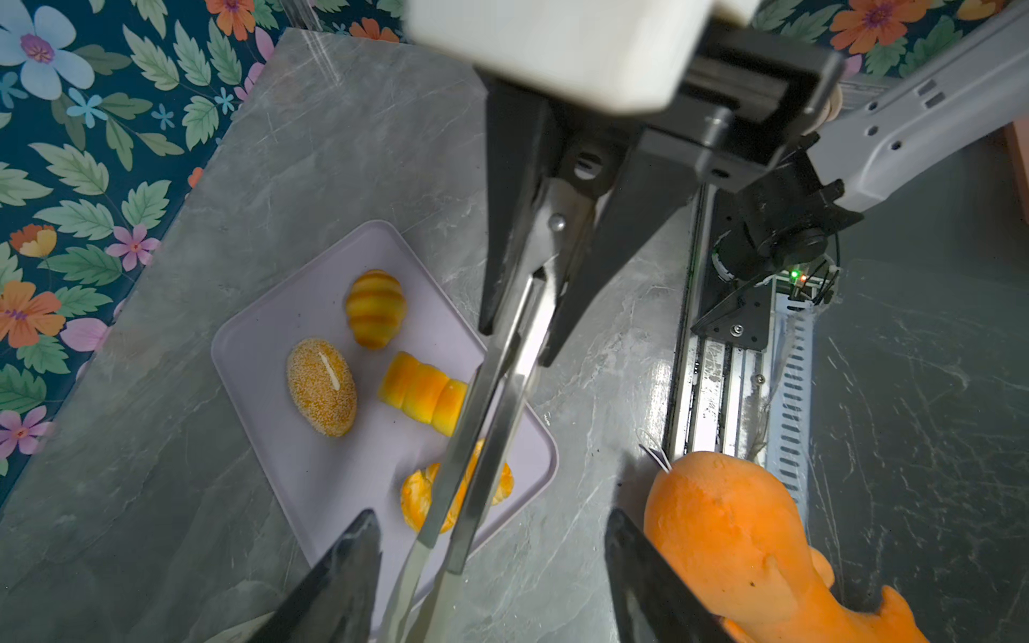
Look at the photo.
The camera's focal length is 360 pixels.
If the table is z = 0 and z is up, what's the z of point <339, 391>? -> 4.0 centimetres
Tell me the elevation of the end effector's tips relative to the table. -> 30.8 centimetres
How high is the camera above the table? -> 41.3 centimetres
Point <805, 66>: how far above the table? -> 34.8 centimetres
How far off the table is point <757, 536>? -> 9.7 centimetres
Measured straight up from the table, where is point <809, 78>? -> 34.6 centimetres
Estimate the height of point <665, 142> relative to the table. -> 33.5 centimetres
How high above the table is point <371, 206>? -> 0.0 centimetres
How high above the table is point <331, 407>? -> 4.1 centimetres
